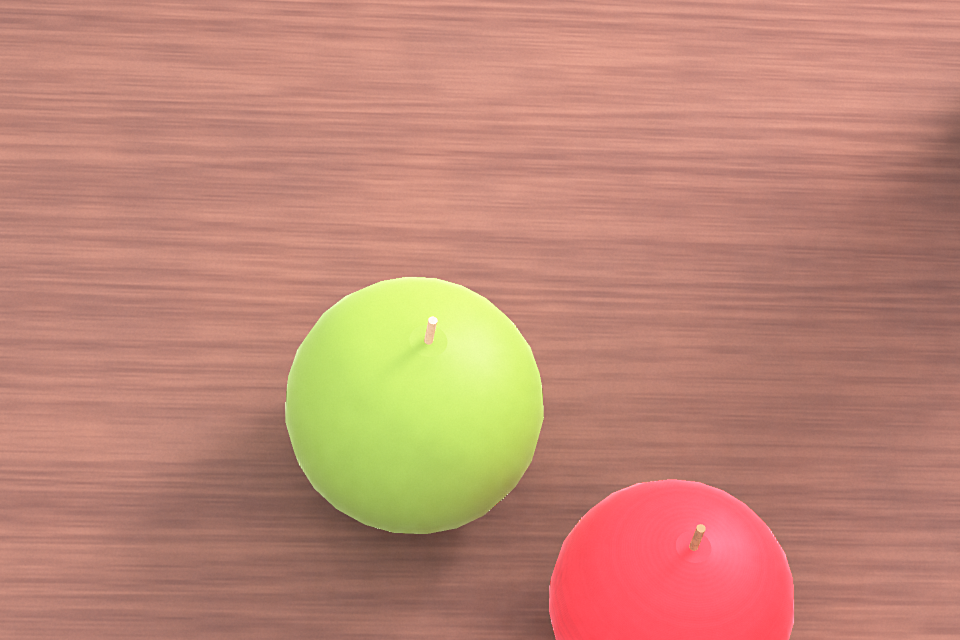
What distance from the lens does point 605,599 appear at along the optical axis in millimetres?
746

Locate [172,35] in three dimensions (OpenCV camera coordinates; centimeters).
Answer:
(-9.9, -9.2, 90.0)

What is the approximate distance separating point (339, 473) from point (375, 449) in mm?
15

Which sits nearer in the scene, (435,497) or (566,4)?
(435,497)

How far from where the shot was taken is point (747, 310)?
0.870m

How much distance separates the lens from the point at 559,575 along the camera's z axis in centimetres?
76.4

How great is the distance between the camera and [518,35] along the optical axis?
92.0 cm

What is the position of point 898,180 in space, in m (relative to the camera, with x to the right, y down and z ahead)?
(0.136, -0.045, 0.907)

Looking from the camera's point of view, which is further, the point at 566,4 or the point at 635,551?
the point at 566,4

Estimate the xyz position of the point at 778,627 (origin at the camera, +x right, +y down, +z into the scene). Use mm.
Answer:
(81, 83, 755)

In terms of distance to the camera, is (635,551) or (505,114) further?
(505,114)

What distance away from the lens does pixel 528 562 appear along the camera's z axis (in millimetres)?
810

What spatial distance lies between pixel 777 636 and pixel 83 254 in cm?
24.6

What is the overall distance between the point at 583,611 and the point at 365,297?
108mm

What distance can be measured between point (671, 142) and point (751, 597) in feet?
0.673

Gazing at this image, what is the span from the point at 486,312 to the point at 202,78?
16.2 centimetres

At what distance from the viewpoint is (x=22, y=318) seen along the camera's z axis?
0.833 meters

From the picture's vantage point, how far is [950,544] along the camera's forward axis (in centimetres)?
83.3

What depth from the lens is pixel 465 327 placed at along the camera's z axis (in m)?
0.772

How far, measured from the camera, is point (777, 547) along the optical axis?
764 mm

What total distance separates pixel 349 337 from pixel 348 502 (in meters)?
0.047
